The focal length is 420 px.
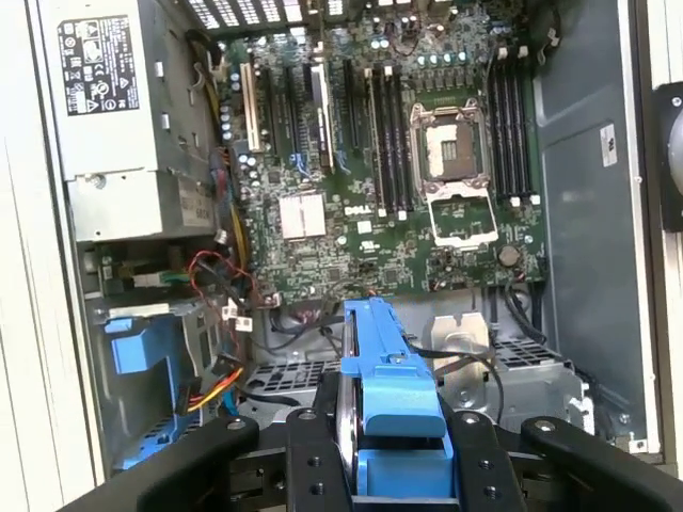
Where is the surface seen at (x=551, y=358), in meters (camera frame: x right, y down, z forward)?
(0.194, 0.089, 0.387)

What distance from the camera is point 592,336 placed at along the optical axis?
36.8cm

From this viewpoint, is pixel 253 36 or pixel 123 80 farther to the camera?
pixel 253 36

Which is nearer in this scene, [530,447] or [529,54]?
[530,447]

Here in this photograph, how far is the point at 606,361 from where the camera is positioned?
1.140ft

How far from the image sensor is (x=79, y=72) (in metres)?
0.289

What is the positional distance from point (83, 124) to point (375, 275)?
0.286 m

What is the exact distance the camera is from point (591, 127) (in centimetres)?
34.1

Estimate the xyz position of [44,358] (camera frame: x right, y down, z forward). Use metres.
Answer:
(-0.211, 0.069, 0.298)

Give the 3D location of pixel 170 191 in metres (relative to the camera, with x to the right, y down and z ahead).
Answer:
(-0.126, -0.052, 0.312)

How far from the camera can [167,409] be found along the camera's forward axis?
0.396 metres

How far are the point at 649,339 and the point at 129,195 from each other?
1.245ft

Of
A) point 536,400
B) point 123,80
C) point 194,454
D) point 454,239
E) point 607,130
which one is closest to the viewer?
point 194,454

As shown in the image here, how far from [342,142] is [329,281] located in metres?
0.144

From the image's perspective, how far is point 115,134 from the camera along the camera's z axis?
0.291m

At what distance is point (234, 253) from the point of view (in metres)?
0.386

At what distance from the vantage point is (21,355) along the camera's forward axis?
0.973ft

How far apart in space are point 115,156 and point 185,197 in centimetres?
6.2

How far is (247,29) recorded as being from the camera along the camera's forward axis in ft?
1.402

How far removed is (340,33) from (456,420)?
0.428 metres

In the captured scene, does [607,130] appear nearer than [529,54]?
Yes

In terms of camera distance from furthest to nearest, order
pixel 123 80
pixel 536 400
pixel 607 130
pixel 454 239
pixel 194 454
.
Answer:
pixel 454 239 → pixel 536 400 → pixel 607 130 → pixel 123 80 → pixel 194 454

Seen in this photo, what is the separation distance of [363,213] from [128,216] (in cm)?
22.5
